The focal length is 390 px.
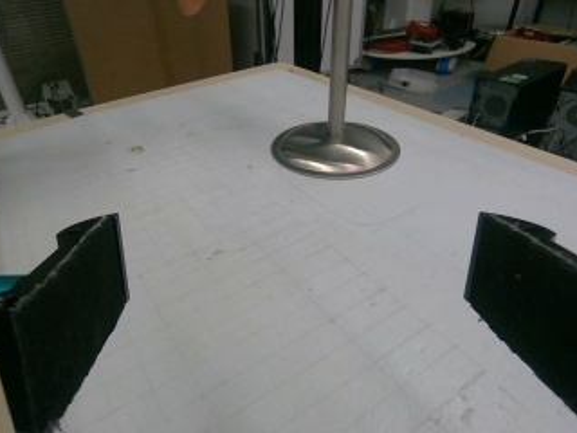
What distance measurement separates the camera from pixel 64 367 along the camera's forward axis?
2.52 inches

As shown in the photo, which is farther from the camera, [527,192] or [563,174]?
[563,174]

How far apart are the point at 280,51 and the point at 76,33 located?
0.992 metres

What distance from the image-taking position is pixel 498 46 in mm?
2495

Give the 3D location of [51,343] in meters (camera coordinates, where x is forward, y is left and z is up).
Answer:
(0.061, 0.039, -0.021)

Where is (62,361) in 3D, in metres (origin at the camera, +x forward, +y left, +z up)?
(0.064, 0.039, -0.025)

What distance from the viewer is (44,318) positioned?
2.34 inches

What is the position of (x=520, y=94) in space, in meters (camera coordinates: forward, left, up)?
(1.541, -0.863, 0.456)

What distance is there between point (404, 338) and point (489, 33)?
3.383 m

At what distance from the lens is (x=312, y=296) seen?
0.916 ft

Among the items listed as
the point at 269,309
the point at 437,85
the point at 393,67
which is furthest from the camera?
the point at 393,67

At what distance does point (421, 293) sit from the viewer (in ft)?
0.924

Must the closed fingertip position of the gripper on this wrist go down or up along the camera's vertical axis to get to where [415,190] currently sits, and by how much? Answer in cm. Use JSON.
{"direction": "up", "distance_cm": 3.2}

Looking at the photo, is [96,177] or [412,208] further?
[96,177]

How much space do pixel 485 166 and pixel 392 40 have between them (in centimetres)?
278.9

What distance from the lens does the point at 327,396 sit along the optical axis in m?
0.219

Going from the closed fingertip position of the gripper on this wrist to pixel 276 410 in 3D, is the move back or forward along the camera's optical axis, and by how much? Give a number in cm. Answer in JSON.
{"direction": "forward", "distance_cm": 9.9}

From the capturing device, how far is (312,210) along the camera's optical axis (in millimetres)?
367

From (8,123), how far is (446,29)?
9.986 feet

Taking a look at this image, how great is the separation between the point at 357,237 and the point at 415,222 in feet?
0.179

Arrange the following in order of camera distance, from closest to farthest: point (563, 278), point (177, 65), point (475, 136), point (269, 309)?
point (563, 278), point (269, 309), point (475, 136), point (177, 65)

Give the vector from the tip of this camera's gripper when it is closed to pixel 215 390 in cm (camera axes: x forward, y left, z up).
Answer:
(10.8, 4.1, -9.3)

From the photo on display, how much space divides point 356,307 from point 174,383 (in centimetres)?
12.7

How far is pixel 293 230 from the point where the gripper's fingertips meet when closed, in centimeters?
22.9

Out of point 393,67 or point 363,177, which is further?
point 393,67

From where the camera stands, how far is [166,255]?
1.039 feet

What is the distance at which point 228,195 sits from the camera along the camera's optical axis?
389mm
